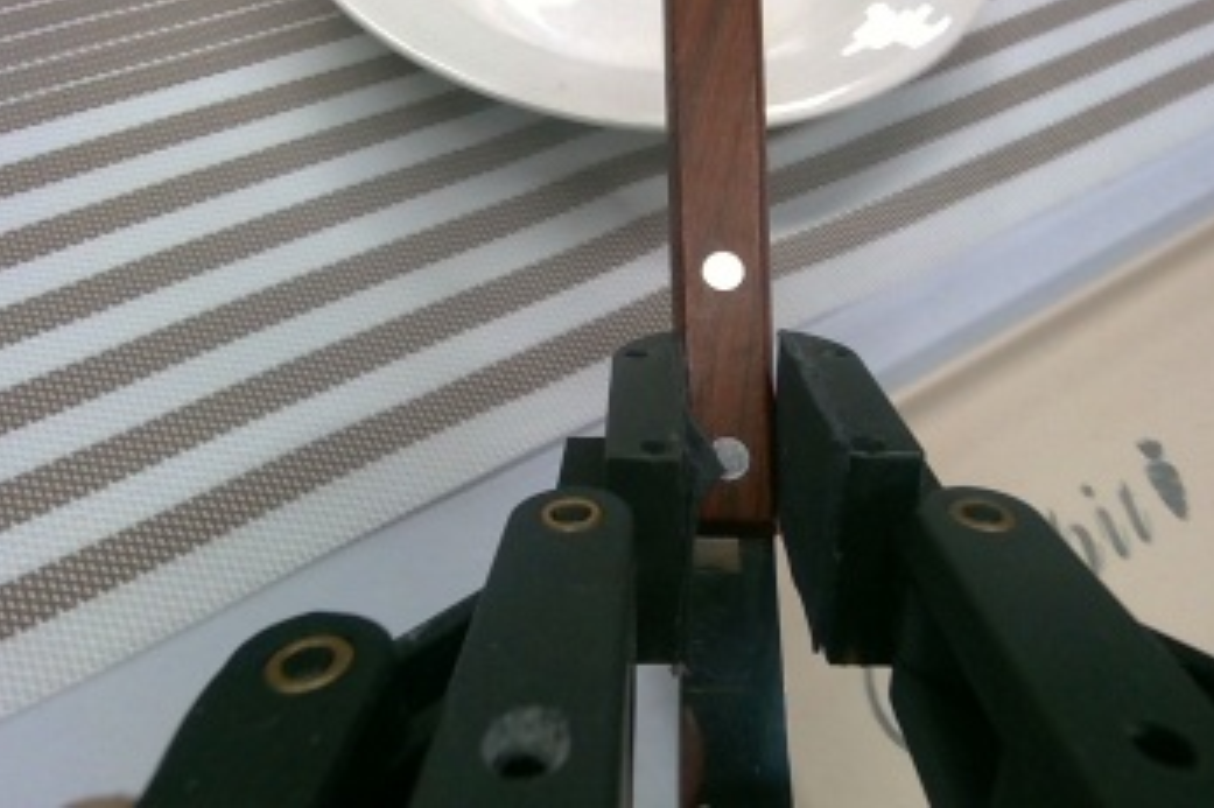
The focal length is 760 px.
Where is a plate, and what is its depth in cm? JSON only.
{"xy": [477, 33], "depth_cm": 19.8}
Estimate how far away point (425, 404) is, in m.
0.18
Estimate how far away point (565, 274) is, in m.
0.20
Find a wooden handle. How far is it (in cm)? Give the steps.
Position in the image: (715, 29)
Endpoints: (671, 253), (766, 250)
Span in pixels = sqrt((766 - 671)^2 + (253 - 250)^2) = 95 px
Real span ≈ 1.3 cm
Depth = focal length * real span / span in pixels = 760 * 1.3 / 95 = 10.4 cm
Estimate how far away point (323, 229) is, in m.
0.20
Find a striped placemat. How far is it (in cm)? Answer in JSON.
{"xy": [288, 271], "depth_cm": 19.1}
